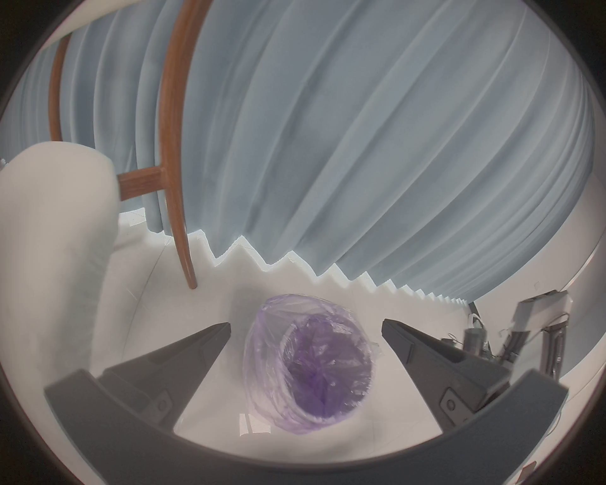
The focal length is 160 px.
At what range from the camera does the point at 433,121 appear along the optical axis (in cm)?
25.3

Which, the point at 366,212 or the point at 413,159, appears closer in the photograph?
the point at 413,159

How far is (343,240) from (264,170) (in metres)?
0.330

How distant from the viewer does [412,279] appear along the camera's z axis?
32.03 inches

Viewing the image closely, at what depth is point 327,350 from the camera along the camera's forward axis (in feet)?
0.954

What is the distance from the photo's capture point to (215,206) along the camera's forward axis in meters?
0.391

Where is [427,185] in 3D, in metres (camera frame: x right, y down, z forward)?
(0.378, -0.175, 0.405)

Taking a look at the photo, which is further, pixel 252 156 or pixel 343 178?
pixel 343 178

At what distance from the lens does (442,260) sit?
0.660 metres

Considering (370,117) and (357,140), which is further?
(357,140)

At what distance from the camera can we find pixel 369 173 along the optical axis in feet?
1.318

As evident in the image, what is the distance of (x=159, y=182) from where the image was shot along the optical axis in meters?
0.163

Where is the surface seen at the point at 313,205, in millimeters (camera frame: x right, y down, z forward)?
(29, -105, 449)

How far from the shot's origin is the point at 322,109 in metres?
0.286

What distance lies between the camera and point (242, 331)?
43.7cm

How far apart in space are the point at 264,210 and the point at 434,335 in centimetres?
129.1

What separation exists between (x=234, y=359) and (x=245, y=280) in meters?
0.257

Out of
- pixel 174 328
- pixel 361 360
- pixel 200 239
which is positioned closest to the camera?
pixel 361 360

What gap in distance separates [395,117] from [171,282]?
761mm

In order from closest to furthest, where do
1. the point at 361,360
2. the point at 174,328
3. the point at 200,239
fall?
the point at 361,360 < the point at 174,328 < the point at 200,239

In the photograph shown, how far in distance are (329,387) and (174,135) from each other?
0.456 m

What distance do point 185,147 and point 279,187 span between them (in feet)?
0.837

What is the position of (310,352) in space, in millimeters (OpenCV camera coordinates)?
(15, 216, 286)
